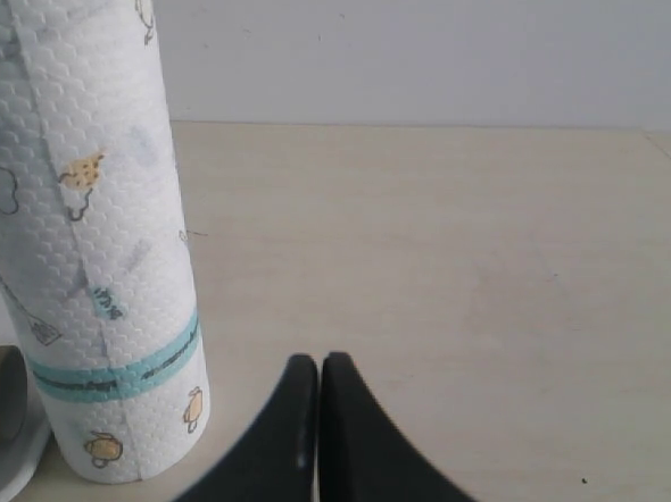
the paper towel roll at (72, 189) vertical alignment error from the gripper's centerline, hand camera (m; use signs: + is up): 0.020
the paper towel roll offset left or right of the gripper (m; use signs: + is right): -0.088
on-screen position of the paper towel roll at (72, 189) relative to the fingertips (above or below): above
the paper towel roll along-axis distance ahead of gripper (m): 0.095
